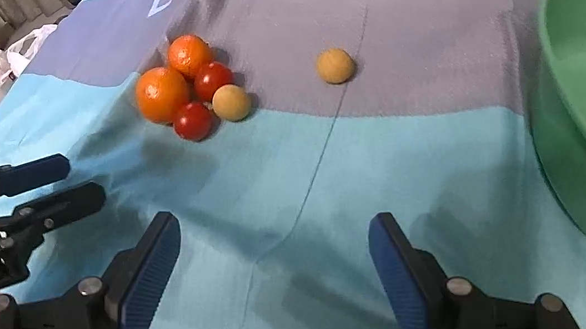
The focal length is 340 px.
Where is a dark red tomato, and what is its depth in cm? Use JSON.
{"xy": [213, 75], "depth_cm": 25.5}
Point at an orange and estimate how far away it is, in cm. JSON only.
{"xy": [160, 90], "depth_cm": 24.5}
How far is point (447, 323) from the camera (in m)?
0.061
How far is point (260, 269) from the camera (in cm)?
15.2
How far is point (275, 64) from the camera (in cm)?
27.5
